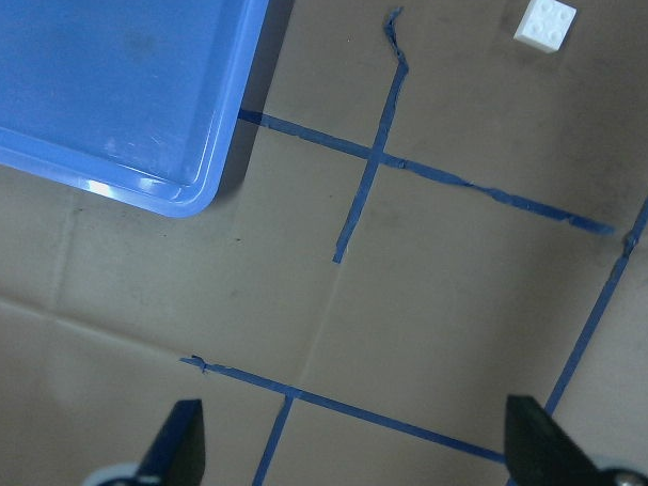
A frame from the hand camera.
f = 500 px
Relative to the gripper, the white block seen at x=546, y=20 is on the right.
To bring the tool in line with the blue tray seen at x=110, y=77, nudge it left.
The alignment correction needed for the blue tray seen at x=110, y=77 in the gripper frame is 189 mm to the left and 158 mm up.
